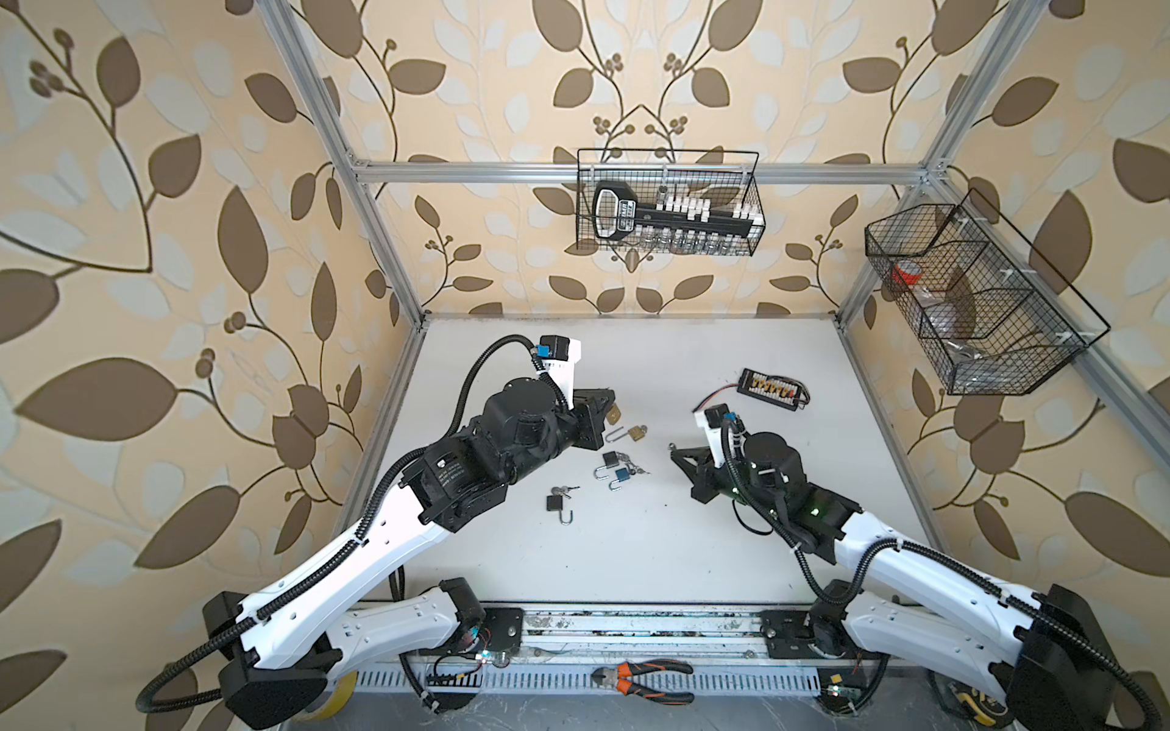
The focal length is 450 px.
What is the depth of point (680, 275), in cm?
116.6
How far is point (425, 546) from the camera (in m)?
0.44
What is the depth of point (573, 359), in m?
0.57
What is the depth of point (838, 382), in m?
1.09
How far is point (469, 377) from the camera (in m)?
0.59
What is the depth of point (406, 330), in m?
1.26
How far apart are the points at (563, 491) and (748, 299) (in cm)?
71.4
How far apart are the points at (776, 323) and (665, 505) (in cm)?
62.1
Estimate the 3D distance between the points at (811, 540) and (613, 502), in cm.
42.7
